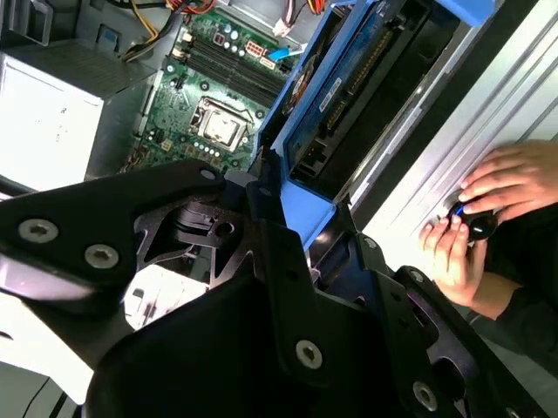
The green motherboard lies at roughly 41.4 centimetres from the camera.
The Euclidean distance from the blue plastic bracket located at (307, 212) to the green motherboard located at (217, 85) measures 32.2 centimetres.
